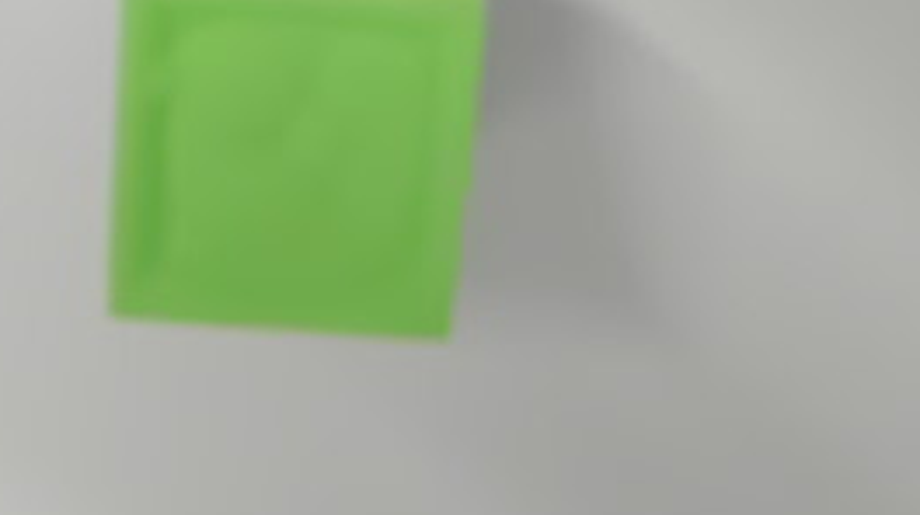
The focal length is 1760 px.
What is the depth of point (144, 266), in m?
0.271
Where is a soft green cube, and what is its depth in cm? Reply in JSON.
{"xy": [301, 60], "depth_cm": 26.4}
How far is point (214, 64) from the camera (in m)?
0.263
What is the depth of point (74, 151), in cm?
37.4
